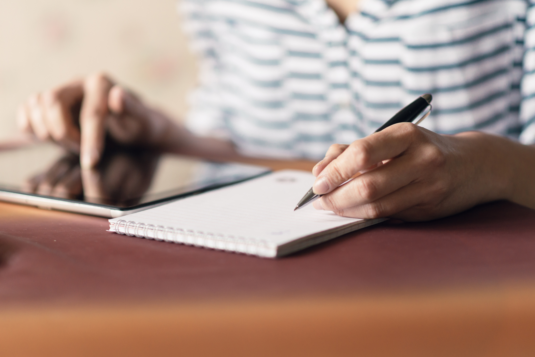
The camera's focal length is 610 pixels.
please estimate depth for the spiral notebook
About 444 millimetres from the camera.
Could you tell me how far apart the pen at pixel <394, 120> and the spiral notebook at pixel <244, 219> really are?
It comes to 150 millimetres.
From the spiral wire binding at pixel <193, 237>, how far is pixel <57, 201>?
Close to 155 millimetres.
